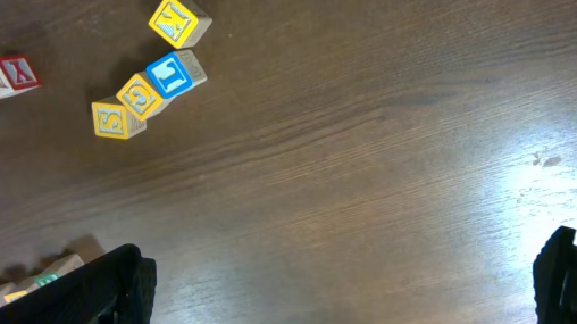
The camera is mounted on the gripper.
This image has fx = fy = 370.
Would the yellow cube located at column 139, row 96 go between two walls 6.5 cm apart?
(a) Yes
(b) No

(a) Yes

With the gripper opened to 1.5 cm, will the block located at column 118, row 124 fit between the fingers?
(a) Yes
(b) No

(b) No

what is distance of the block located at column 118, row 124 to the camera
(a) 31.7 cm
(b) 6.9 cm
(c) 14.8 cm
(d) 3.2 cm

(a) 31.7 cm

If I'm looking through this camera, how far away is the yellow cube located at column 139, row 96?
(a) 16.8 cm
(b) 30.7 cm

(b) 30.7 cm

